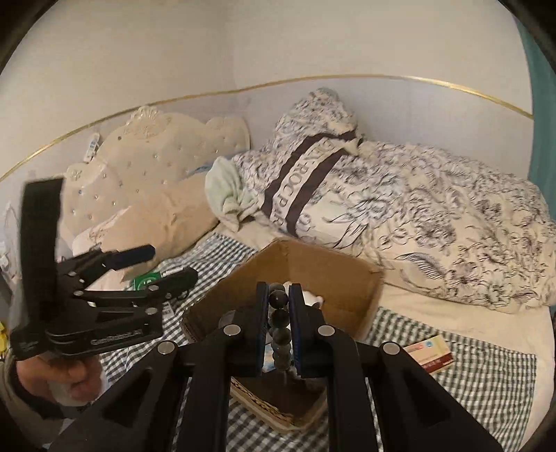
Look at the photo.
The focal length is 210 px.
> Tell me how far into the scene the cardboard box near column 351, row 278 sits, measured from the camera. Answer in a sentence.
Measured from the camera, the cardboard box near column 351, row 278 is 36.6 cm away.
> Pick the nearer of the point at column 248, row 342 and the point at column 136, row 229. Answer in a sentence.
Looking at the point at column 248, row 342 and the point at column 136, row 229, what sits nearer the lens is the point at column 248, row 342.
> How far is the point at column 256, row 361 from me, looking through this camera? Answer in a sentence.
The camera is separated from the point at column 256, row 361 by 6.3 cm.
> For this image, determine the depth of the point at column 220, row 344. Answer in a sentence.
The distance from the camera to the point at column 220, row 344 is 6.5 cm.
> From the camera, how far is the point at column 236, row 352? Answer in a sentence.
From where the picture was taken, the point at column 236, row 352 is about 6.7 cm away.
